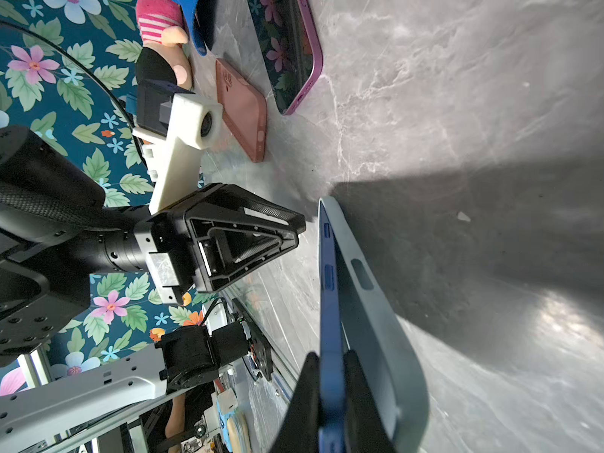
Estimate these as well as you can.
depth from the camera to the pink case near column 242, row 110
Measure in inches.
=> around 12.5 in
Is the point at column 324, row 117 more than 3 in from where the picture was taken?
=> yes
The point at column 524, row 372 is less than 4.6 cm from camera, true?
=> no
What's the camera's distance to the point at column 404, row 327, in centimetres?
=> around 15.9 cm
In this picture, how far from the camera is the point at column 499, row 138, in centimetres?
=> around 9.2 cm
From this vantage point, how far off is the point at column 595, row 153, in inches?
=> around 2.8 in
